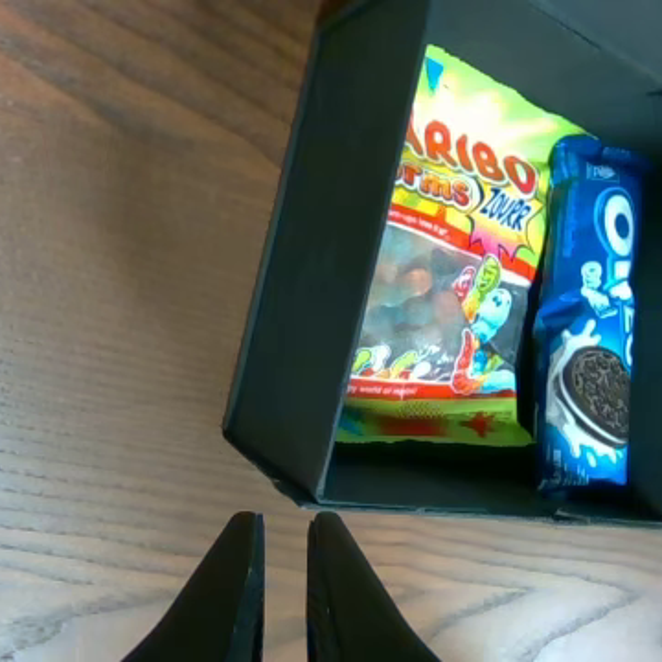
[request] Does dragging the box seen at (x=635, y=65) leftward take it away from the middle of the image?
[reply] no
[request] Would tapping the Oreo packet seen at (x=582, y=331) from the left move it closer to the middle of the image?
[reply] no
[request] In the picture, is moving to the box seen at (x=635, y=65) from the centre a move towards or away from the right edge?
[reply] towards
